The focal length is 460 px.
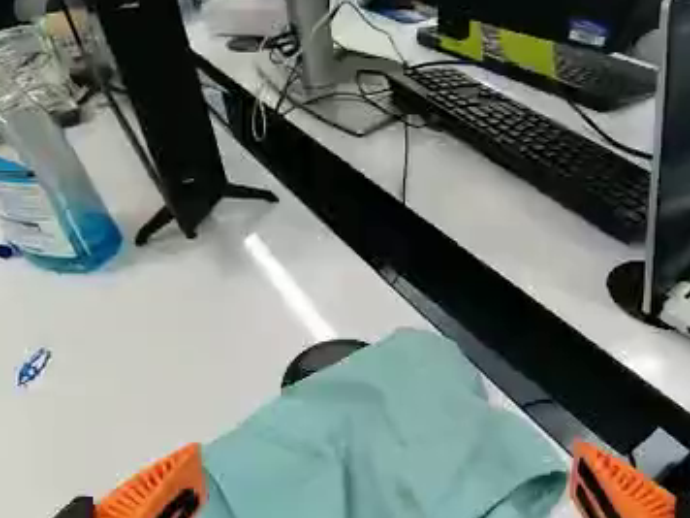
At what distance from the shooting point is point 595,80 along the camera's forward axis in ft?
2.422

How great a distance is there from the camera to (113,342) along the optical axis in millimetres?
391

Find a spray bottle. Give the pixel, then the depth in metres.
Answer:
(35, 189), 0.413 metres

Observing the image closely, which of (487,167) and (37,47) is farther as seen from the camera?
(37,47)

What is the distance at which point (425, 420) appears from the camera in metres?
0.268

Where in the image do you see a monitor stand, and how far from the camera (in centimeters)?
(187, 189), 42.2 centimeters

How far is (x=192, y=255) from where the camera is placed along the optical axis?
480 mm

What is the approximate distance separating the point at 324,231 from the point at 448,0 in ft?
0.982

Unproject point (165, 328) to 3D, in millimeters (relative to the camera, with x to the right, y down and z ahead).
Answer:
(-151, 61, 401)

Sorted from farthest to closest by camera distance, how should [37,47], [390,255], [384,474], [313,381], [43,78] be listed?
[37,47]
[43,78]
[390,255]
[313,381]
[384,474]

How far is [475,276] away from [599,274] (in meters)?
0.113

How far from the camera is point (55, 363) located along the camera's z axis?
37.5 centimetres

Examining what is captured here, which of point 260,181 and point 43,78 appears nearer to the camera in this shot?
point 260,181

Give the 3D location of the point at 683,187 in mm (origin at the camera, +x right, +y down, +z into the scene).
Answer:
(258, -55, 350)

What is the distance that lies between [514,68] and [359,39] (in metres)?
0.307

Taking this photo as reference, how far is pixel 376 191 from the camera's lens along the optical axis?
1.826 ft

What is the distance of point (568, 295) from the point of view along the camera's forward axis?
398 mm

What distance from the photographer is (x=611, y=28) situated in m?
0.444

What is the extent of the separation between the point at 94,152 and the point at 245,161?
205 millimetres
